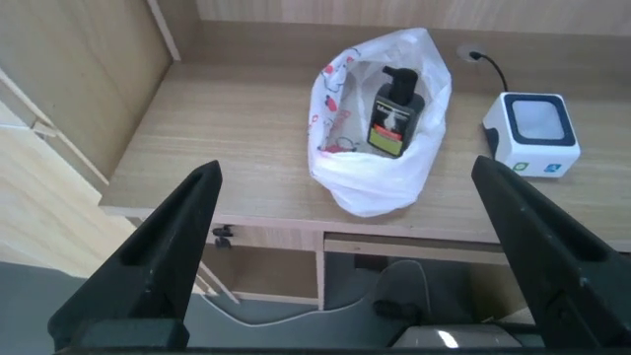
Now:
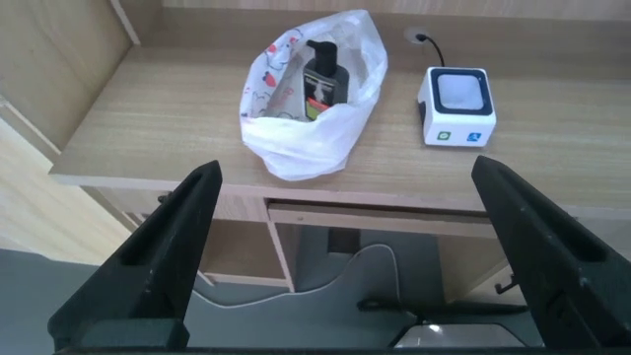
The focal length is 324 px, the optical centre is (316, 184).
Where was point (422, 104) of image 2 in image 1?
[491, 130]
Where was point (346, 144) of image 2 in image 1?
[423, 178]
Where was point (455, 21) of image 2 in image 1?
[507, 37]
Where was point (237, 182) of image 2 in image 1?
[301, 217]
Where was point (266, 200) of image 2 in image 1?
[326, 232]
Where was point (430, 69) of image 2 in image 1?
[503, 94]
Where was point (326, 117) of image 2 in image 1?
[412, 153]
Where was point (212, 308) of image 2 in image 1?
[237, 326]
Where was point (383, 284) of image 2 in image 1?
[414, 302]
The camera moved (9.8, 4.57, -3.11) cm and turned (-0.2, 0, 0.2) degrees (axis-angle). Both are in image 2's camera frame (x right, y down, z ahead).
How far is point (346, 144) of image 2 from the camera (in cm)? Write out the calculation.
In image 1: (423, 178)
Lens distortion: small
Without the rotation = (423, 178) rotated by (0.2, 0, -0.2) degrees = (423, 176)
Parallax in x = 423 − 346 = 77 px
Pixels from centre = 423 − 316 = 107 px
Depth = (focal length × move right − pixels from centre × move ahead) / parallax = (324 × 9.8 − 107 × (-3.11)) / 77 = (3175.2 − (-332.77)) / 77 = 3507.97 / 77 = 45.6 cm
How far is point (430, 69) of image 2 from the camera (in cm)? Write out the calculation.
In image 1: (503, 94)
Lens distortion: small
Without the rotation = (503, 94) rotated by (0.2, 0, -0.2) degrees = (503, 92)
Parallax in x = 503 − 430 = 73 px
Pixels from centre = 503 − 316 = 187 px
Depth = (focal length × move right − pixels from centre × move ahead) / parallax = (324 × 9.8 − 187 × (-3.11)) / 73 = (3175.2 − (-581.57)) / 73 = 3756.77 / 73 = 51.5 cm
